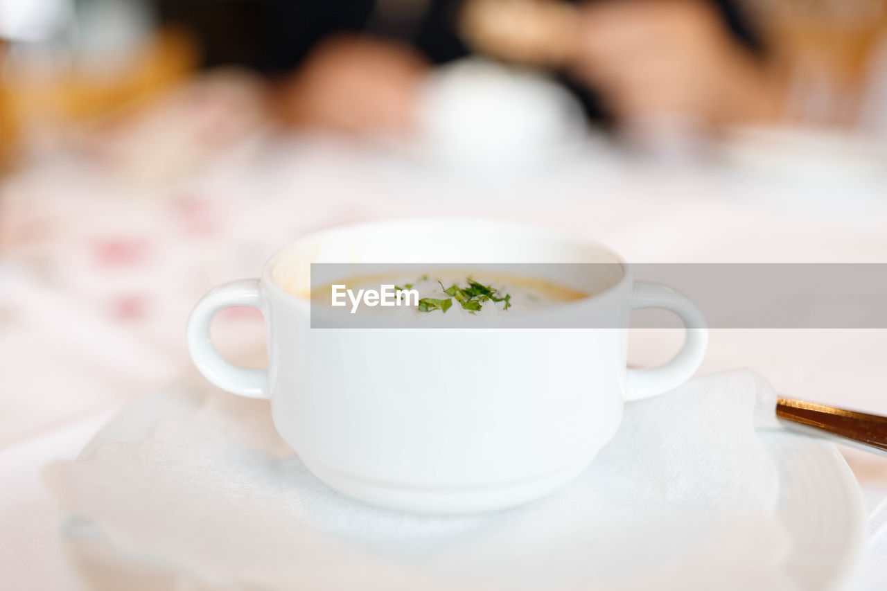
Q: Estimate the distance from the camera to the creamy soup located at (442, 293). Give it in inches.
A: 12.8 in
Q: I want to know how far point (779, 446) is from the creamy soup located at (442, 293). Give it in inches.
A: 4.1 in
Q: From the camera, how far is point (372, 479) in inches?
A: 11.3 in
Q: In three-dimensional space, how far apart are point (346, 252) and point (372, 479) in inches?
A: 3.3 in
Q: Distance of point (779, 446) from camera < 20 in?
A: yes
